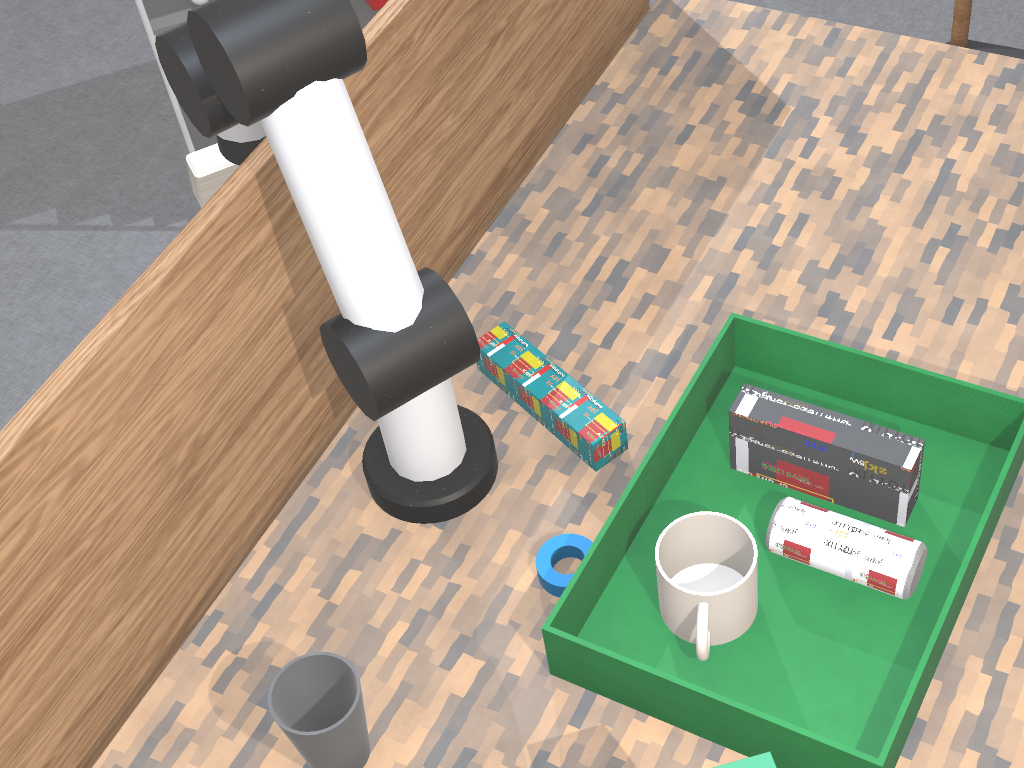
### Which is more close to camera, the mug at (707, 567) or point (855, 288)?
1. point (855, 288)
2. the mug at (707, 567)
2

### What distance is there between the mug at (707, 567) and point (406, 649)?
1 ft.

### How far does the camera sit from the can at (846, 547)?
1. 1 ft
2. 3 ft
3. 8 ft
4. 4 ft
4

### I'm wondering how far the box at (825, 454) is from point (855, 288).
1 ft.

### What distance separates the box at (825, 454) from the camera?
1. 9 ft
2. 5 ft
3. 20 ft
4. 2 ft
2

